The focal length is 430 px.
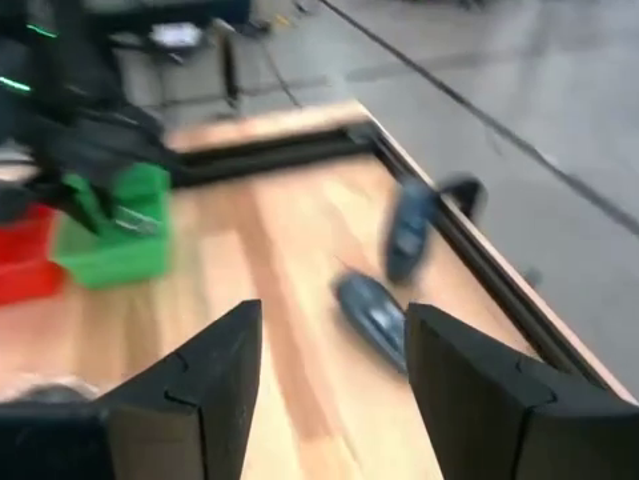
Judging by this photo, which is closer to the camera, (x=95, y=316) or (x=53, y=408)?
(x=53, y=408)

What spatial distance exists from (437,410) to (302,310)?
0.347 metres

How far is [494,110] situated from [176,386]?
2966 millimetres

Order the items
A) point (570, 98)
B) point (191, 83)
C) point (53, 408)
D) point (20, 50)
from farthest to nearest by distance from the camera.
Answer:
point (191, 83)
point (570, 98)
point (20, 50)
point (53, 408)

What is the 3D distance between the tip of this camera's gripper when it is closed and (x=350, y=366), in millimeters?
289

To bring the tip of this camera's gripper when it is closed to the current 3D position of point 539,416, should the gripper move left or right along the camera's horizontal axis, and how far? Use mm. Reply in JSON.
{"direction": "right", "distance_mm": 25}

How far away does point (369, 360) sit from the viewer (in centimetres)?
38.7

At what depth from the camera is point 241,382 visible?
81 mm

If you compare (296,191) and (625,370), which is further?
(625,370)

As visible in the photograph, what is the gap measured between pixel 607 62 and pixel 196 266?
377.0cm

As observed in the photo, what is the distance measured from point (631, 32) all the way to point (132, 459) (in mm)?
4763

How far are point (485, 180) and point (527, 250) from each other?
490mm

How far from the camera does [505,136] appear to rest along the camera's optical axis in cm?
245.5

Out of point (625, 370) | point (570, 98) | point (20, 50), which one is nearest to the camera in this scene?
point (20, 50)

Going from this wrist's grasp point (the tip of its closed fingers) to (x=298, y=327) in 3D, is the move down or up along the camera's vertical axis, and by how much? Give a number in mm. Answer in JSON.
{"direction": "down", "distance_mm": 64}

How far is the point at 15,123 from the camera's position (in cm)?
26.9

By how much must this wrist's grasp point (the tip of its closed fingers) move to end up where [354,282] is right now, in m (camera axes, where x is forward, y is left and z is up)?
(0.290, -0.028, -0.019)

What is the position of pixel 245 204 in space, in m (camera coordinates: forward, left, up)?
(0.560, 0.097, 0.046)

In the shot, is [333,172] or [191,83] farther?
[191,83]

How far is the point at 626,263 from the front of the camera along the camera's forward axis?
1.732 m

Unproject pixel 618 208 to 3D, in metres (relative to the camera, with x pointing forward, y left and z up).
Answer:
(1.980, -1.315, 0.138)

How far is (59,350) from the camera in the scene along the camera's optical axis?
39.0 centimetres

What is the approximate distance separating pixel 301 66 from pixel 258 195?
9.838ft

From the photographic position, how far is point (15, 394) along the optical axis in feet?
1.164

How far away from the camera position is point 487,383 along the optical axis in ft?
0.228

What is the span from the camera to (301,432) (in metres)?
0.338

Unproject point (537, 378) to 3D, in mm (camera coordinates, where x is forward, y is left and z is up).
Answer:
(68, -33, -21)
